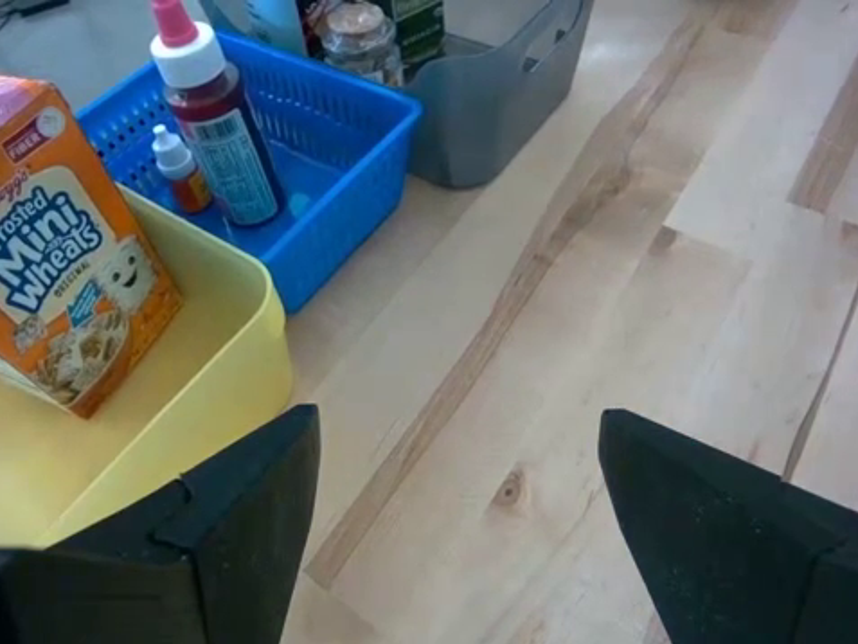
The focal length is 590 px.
In which lateral direction, left or right, does the yellow tray at (62, 448) sit relative to the gripper? Left
how far left right up down to get on the orange box at (33, 261)
Report lengths in cm. 14.2 cm to the left / 0.8 cm up
Report the depth value at the yellow tray at (62, 448). Report lengths in cm. 24.9 cm
Moving forward 20 cm along where it's aimed, does the hand stay short of the orange box at (33, 261)? Yes or no? No
